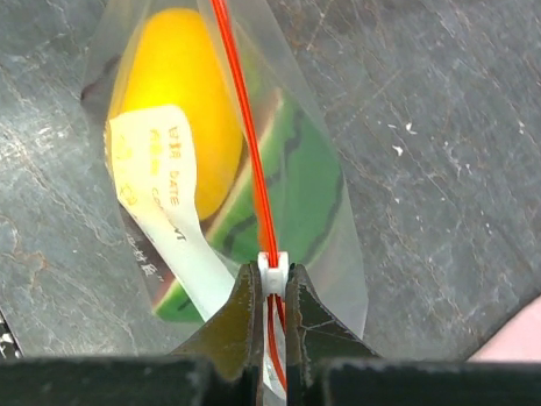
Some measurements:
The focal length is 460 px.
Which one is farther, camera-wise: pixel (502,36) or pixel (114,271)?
Pixel (502,36).
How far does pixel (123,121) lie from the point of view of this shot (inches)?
7.3 inches.
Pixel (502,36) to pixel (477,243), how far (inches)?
8.3 inches.
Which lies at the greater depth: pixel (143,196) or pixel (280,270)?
Pixel (143,196).
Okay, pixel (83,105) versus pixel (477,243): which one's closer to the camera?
Pixel (83,105).
